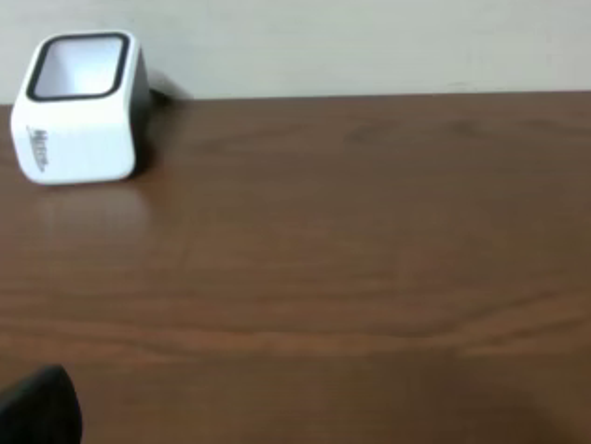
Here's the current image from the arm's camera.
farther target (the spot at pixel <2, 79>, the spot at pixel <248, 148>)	The spot at pixel <2, 79>
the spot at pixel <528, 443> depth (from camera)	0.268 m
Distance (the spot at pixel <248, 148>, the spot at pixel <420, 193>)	0.162 m
